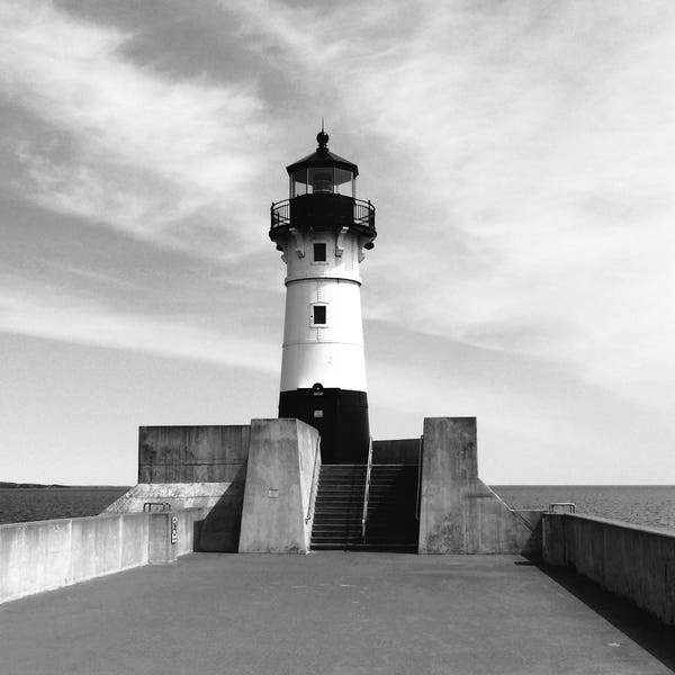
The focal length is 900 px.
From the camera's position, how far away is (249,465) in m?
21.3

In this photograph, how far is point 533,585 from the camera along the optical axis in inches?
584

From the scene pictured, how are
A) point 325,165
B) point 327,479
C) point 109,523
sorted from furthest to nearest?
point 325,165
point 327,479
point 109,523

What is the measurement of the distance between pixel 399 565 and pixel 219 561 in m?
3.77

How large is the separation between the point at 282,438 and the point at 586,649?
41.7 ft

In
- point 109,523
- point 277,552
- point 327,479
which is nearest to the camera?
point 109,523

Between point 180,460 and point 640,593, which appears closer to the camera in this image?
point 640,593

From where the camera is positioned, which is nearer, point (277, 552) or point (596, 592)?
point (596, 592)

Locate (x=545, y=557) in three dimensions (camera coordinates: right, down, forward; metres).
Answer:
(4.55, 4.83, 19.81)

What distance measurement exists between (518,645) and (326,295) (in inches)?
776

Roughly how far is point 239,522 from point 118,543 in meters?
5.99

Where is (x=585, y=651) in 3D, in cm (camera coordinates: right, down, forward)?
(252, 319, 916)

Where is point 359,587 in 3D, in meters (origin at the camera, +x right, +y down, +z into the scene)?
(0.35, 3.96, 14.28)

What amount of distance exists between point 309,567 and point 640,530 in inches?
289

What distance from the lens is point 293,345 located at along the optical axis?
94.4 ft

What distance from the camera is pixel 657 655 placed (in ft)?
29.2

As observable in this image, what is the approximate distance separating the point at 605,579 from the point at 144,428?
14405 millimetres

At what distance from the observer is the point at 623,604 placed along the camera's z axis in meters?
12.3

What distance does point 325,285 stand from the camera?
28.7 meters

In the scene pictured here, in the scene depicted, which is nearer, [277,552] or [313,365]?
[277,552]

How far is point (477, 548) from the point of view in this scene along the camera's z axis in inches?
834

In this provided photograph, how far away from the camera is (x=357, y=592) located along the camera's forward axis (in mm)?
13727

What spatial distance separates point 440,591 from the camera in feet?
46.1
